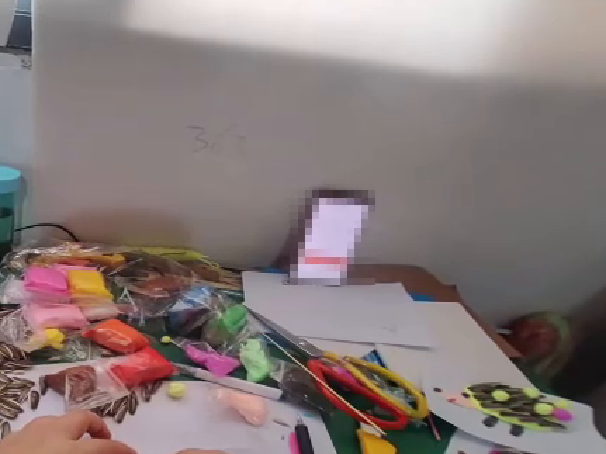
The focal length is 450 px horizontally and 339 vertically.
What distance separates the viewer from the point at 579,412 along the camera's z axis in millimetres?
551

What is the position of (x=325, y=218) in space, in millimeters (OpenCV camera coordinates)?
(25, -13, 682)

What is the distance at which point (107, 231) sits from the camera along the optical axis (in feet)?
1.995

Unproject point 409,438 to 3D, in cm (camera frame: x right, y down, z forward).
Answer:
(9.8, 27.0, 47.3)

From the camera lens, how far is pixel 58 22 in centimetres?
43.4

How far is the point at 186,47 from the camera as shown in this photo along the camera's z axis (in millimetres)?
496

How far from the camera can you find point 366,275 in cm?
72.7

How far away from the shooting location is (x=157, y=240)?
63.8 cm

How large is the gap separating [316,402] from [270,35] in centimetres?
48.7

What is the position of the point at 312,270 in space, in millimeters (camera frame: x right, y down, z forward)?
(11, 83, 687)

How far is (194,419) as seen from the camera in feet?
1.259

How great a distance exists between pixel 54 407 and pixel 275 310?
32.1 cm

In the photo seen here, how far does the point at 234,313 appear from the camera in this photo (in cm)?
50.9

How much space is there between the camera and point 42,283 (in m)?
0.416
